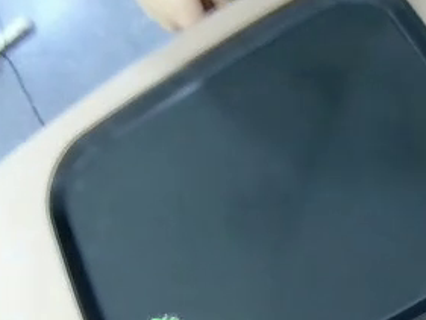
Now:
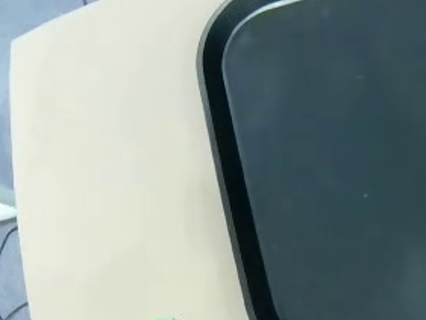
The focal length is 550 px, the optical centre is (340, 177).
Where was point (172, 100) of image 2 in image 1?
[44, 242]
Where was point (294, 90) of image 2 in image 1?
[117, 216]
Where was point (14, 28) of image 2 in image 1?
out of view
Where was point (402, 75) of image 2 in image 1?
[188, 183]
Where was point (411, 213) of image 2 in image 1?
[211, 293]
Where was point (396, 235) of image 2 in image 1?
[203, 313]
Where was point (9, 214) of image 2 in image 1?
out of view
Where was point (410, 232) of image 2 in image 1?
[212, 309]
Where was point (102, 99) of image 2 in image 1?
[2, 250]
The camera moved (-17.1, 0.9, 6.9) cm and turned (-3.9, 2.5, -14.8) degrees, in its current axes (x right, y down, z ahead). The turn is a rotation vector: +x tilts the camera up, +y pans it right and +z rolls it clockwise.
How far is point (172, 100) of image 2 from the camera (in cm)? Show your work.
In image 1: (44, 242)
Lens distortion: too large to triangulate
Depth ≈ 36.0 cm
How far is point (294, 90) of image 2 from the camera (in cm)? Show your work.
In image 1: (117, 216)
Lens distortion: too large to triangulate
Depth ≈ 34.9 cm
